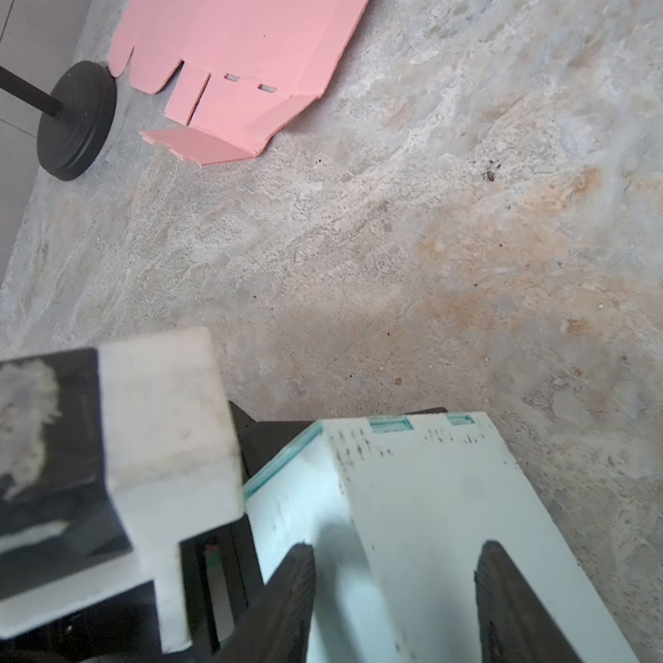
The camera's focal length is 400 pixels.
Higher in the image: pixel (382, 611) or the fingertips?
The fingertips are higher in the image.
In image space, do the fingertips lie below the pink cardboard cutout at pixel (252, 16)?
Yes.
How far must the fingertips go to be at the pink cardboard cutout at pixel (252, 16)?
14.6 in, roughly.
